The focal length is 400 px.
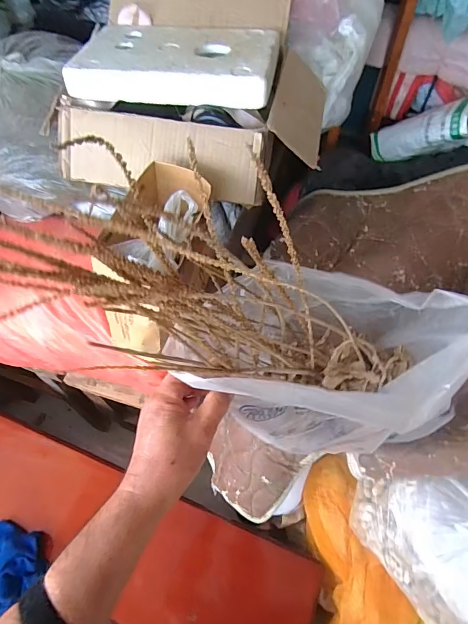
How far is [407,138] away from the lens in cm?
107.0

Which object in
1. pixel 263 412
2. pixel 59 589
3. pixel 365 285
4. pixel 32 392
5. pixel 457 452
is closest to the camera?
pixel 59 589

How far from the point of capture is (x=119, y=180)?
26.75 inches

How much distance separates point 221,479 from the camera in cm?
84.3

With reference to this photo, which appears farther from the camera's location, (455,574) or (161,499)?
(455,574)

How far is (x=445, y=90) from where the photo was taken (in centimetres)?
110.5

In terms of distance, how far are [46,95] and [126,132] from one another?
0.24 m

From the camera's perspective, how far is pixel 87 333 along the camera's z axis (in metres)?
0.75

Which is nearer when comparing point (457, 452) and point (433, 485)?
point (457, 452)

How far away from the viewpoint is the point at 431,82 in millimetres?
1120

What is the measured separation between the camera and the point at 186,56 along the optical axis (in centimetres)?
64.7

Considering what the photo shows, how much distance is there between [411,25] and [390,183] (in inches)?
14.35

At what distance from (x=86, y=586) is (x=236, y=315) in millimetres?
233

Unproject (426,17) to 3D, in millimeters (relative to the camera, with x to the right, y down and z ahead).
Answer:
(455, -697, 957)

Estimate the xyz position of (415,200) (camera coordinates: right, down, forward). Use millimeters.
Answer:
(451, -277, 1001)

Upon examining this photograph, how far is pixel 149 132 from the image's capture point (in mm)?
657

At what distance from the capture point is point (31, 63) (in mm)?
811

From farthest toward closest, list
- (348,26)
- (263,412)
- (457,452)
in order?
(348,26)
(457,452)
(263,412)

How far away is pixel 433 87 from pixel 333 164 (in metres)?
0.40

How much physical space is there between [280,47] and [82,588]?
0.83 meters

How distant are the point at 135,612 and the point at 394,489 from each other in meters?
0.81

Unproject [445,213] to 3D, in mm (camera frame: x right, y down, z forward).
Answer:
(493, -230, 941)
